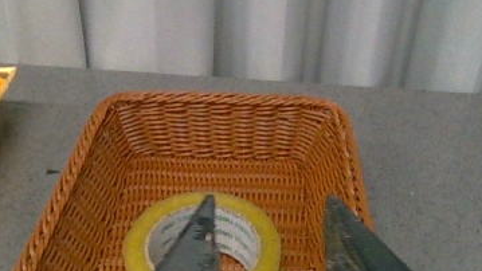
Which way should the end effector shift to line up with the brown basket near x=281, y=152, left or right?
Right
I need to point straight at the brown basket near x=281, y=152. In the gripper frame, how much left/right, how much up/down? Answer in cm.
Right 5.8 cm; down 25.6 cm
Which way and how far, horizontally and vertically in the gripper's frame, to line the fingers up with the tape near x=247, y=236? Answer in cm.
Right 1.6 cm; down 22.4 cm
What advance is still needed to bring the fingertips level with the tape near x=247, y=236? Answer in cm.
Approximately 21.2 cm
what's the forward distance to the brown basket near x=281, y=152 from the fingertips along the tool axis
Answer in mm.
Approximately 359 mm
